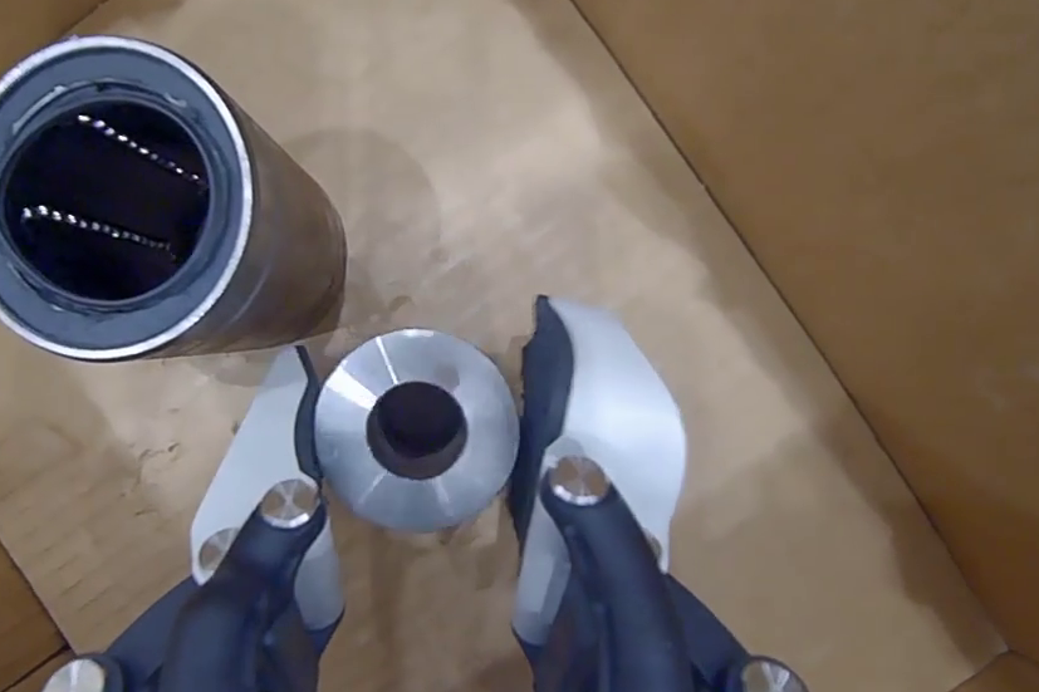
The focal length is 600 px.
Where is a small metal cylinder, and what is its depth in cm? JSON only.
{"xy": [125, 207], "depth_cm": 11.6}
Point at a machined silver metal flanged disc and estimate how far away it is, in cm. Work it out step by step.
Location: (392, 437)
Opposite edges: (416, 329), (416, 531)
Size in the image = 531 - 329 = 202 px
Actual size ≈ 3.6 cm
Distance from the camera = focal length × actual size / size in the image = 600 × 3.6 / 202 = 10.7 cm
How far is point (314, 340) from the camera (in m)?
0.161
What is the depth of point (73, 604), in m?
0.167
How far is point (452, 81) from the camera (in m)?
0.156
